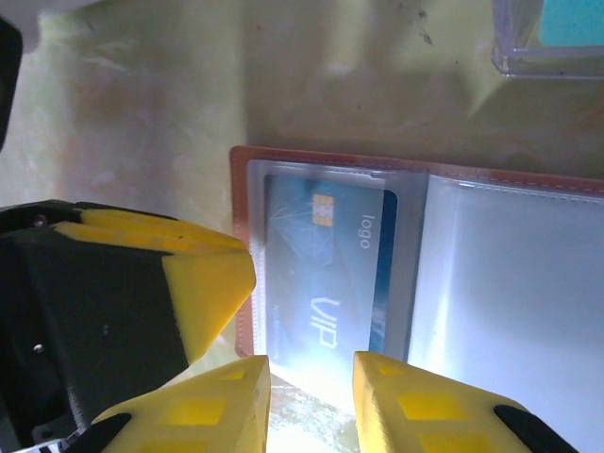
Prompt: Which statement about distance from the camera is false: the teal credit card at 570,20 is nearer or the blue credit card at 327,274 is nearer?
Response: the blue credit card is nearer

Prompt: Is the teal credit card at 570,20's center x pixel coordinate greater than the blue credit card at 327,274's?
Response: yes

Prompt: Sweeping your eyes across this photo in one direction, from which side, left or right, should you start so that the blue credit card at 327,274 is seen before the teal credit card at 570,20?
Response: left

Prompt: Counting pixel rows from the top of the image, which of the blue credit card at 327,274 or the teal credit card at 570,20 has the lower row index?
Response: the teal credit card

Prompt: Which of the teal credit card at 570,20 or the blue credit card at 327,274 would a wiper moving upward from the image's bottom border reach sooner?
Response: the blue credit card

